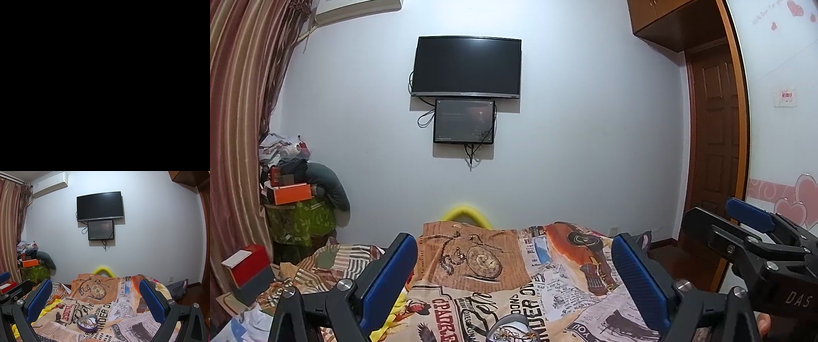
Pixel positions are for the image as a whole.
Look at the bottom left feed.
**Camera-to-jewelry at (87, 322) range?**
40 cm.

**Camera-to-spot at pixel (75, 257) range?**
170 cm.

**Camera-to-spot at pixel (62, 282) range?**
181 cm.

**Camera-to-spot at pixel (57, 176) range?**
135 cm.

**Camera-to-spot at pixel (32, 244) range?**
155 cm.

**Camera-to-spot at pixel (22, 220) range?**
160 cm.

**How far is the spot at pixel (29, 210) from where the picture was taken?**
170 cm.

